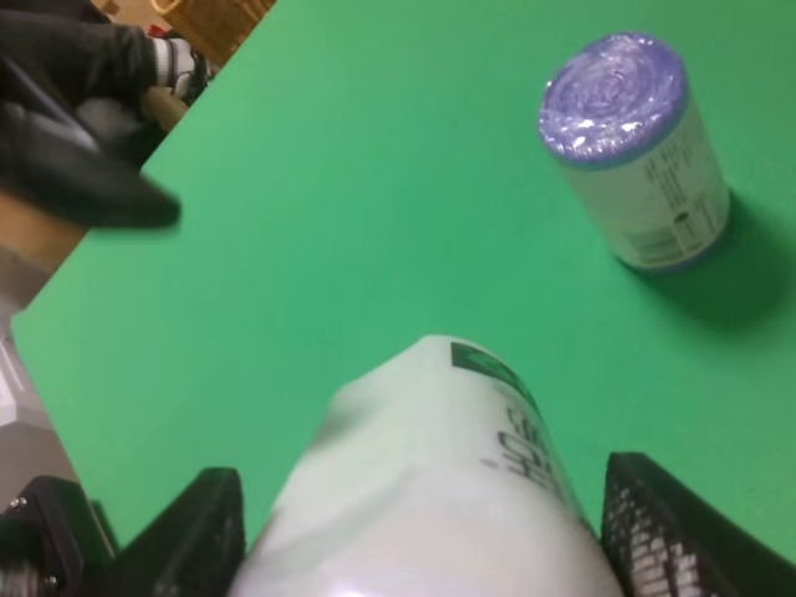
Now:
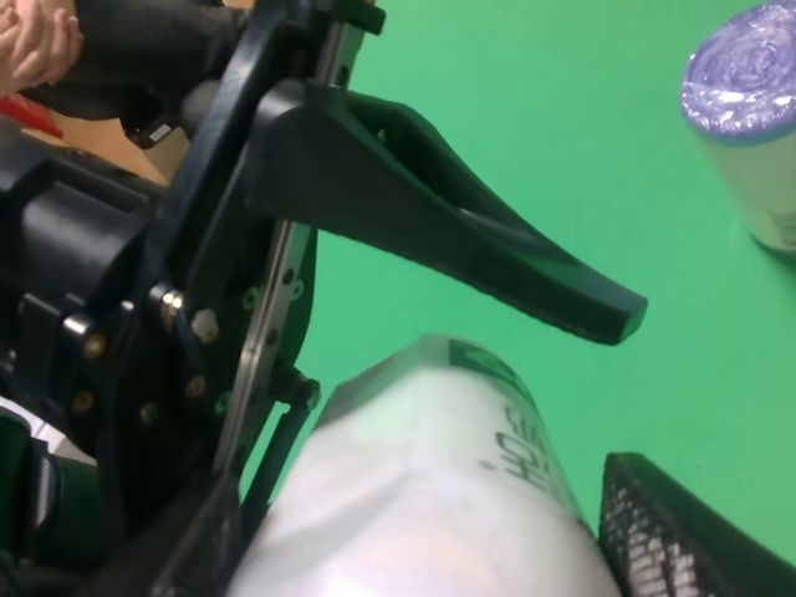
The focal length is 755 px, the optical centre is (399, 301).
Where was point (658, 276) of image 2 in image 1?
[531, 295]
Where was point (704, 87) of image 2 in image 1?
[559, 114]
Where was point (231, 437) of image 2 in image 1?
moved
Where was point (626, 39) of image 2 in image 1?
[498, 65]
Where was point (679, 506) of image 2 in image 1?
on the gripper
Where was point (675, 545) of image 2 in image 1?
on the gripper
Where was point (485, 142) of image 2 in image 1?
[367, 163]
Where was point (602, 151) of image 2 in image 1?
[478, 173]
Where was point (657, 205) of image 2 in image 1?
[529, 226]
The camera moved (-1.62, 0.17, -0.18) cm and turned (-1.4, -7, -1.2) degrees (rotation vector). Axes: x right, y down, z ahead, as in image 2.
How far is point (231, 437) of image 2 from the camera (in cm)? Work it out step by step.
In image 1: it moved, so can't triangulate
Depth: about 18.7 cm
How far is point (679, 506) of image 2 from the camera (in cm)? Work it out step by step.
In image 1: it moves with the camera, so can't triangulate
Depth: about 10.3 cm
